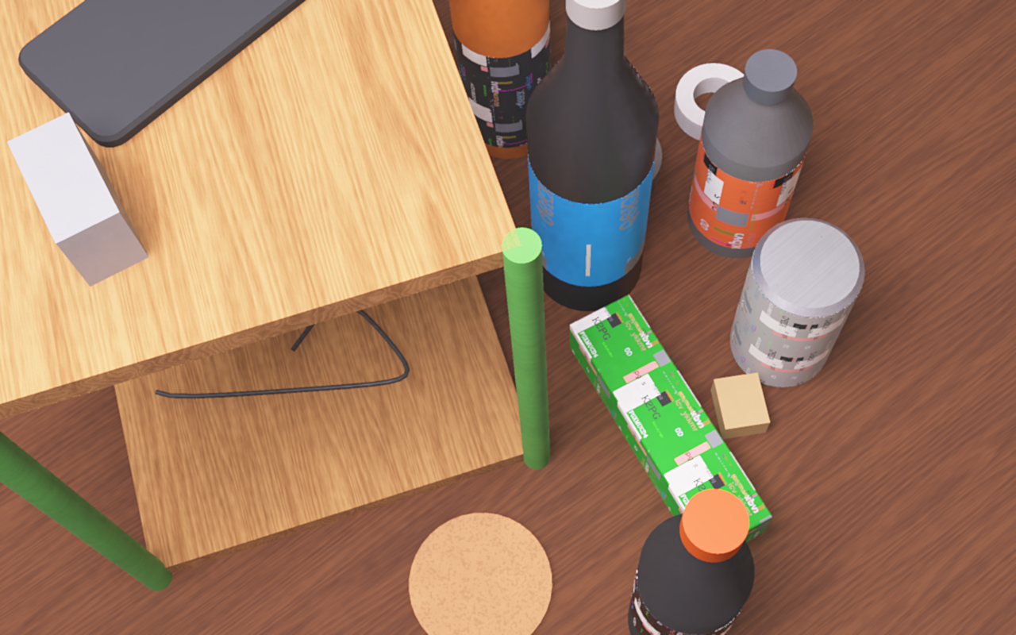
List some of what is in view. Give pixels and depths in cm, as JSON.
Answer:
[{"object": "bottle", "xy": [748, 156], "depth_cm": 77.0}, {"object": "box", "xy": [659, 411], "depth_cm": 79.9}]

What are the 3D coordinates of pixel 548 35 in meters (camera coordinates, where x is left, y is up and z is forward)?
(-0.027, 0.187, 0.834)

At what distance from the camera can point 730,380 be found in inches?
32.51

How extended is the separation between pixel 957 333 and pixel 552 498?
11.71 inches

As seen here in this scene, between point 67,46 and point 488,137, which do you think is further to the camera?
point 488,137

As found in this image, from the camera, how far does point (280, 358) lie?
852mm

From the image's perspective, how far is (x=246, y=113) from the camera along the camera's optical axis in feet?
1.947

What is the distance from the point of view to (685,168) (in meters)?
0.916

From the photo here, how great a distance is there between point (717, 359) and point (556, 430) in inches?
4.75

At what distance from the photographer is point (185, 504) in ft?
2.665

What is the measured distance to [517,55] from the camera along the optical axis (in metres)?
0.814

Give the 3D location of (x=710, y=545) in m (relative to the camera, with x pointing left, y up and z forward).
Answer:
(-0.091, -0.103, 0.568)

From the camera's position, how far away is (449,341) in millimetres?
852

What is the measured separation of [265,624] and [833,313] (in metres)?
0.399

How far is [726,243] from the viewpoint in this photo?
86.7 centimetres

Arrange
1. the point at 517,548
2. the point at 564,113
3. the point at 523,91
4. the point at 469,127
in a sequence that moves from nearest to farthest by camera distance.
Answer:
1. the point at 469,127
2. the point at 564,113
3. the point at 517,548
4. the point at 523,91

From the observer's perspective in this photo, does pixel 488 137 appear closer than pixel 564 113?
No

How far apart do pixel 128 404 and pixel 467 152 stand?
37.8 cm
